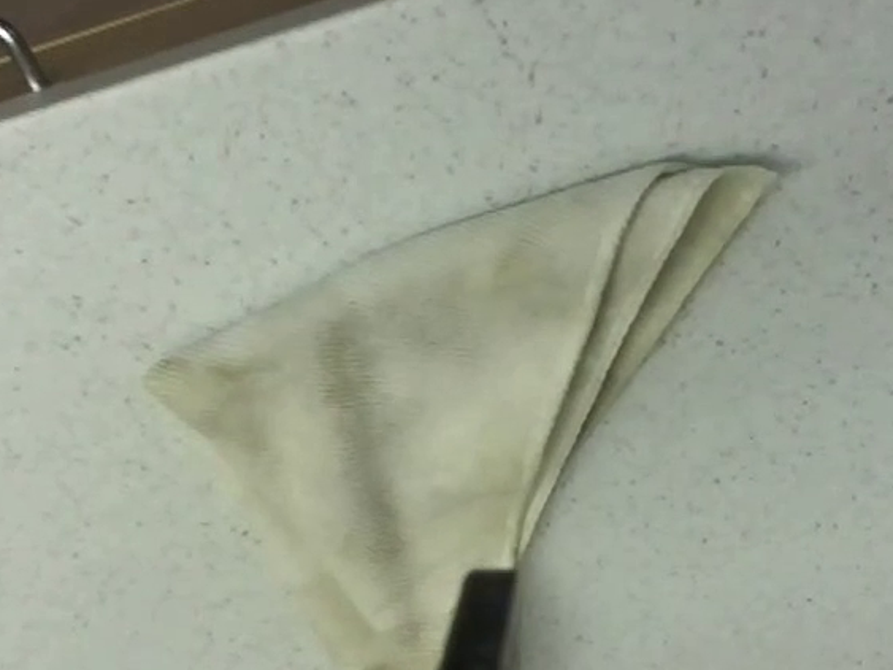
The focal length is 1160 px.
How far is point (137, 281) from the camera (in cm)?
37.6
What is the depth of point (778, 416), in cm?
41.1
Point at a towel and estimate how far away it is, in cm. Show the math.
Pixel: (397, 397)
Endpoints: (261, 541), (759, 199)
Size in pixels = √((759 − 261)² + (541 − 199)²) = 604 px
True size ≈ 21.8 cm
Distance from the camera = focal length × true size / size in pixels = 1160 × 21.8 / 604 = 41.9 cm
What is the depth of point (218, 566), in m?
0.447
